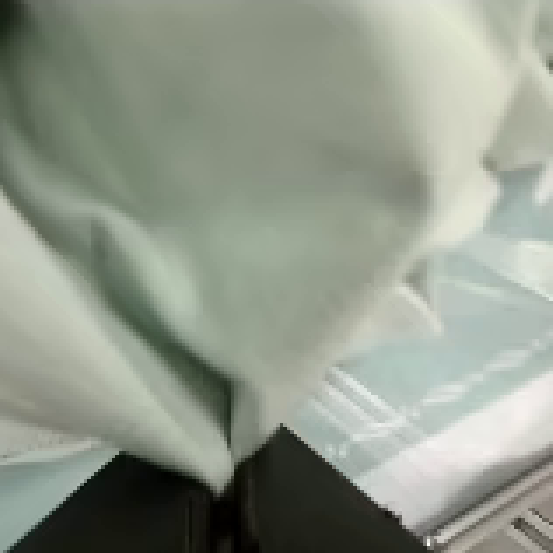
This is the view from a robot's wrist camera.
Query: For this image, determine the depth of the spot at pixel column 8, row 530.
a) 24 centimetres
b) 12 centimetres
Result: a
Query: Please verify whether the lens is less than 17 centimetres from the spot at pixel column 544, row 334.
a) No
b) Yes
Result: a
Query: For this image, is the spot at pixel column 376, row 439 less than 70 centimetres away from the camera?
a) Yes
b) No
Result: a
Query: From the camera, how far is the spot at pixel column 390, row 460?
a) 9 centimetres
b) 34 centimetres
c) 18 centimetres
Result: b
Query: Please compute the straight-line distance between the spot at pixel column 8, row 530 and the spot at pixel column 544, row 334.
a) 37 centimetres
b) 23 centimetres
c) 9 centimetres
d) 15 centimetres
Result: b
